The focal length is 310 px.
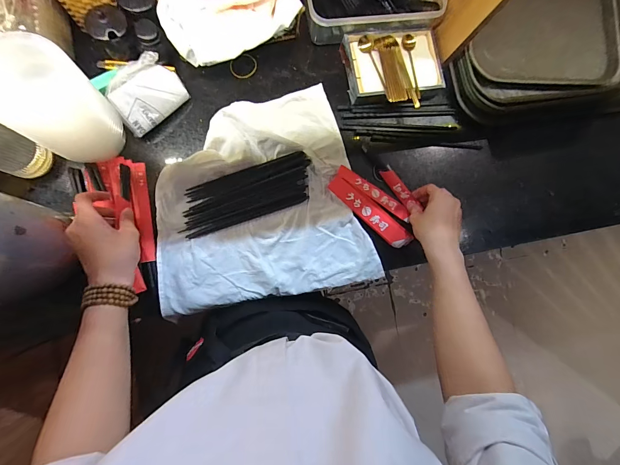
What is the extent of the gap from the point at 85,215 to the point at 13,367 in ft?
1.652

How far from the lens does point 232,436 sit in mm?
264

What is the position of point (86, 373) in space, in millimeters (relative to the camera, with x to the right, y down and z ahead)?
(-258, 163, 356)

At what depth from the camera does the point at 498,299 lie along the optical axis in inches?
59.27

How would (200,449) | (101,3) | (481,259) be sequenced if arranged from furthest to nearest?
(481,259), (101,3), (200,449)

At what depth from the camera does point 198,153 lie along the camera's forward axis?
0.506 meters

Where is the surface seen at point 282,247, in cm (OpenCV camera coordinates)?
(-4.9, 2.7, 54.8)

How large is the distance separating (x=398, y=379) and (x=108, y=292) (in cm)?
135.8

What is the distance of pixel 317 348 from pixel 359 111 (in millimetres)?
442

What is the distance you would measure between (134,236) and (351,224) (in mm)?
353

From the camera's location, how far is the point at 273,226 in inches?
21.62

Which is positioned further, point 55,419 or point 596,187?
point 596,187

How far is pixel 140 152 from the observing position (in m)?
0.529

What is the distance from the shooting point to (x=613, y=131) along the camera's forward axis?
2.104ft

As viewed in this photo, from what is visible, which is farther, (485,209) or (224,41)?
(485,209)

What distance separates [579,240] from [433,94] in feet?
4.933

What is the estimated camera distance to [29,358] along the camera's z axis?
0.684m

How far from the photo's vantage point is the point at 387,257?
0.581 m

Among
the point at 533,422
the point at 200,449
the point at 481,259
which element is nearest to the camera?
the point at 200,449

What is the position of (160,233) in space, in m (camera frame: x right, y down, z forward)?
(-0.250, 0.002, 0.518)

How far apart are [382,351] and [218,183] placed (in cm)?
121.0

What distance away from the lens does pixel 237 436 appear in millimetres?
265

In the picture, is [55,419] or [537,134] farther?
[537,134]
